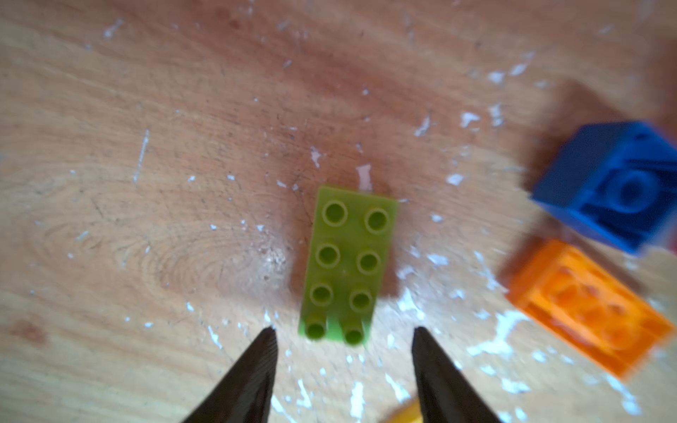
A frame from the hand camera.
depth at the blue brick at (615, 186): 7.9 cm
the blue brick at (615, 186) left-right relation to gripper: Right
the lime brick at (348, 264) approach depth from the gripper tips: 1.0 cm
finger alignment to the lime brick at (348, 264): Right: 0.2 cm, up: 2.7 cm
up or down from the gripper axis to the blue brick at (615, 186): Up
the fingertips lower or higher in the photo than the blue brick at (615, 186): Lower
